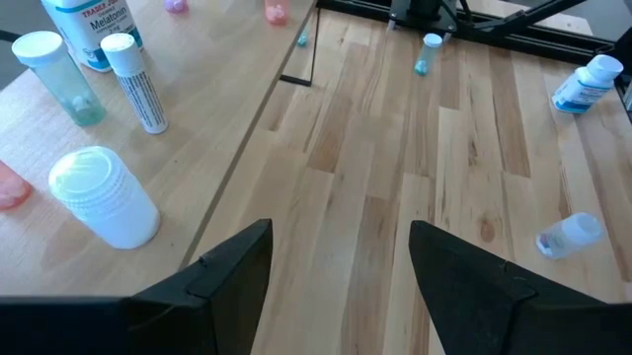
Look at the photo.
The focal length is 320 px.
Prompt: Sanity check: how long is the small white-capped bottle located at <95, 186> really, in millimetres?
Response: 64mm

Prompt: Along its longest axis, how long is the small white bottle located at <121, 50>, in millimetres?
Response: 72mm

Prompt: Can you estimate how wide the small white-capped bottle located at <95, 186> actually is, in millimetres?
Response: 33mm

Prompt: The small white bottle located at <121, 50> width, in millimetres?
Response: 17mm

Prompt: I'm trying to figure out if the small white-capped bottle located at <95, 186> or the cap located at <38, 48> is closer to the camera. Which?
Response: the small white-capped bottle

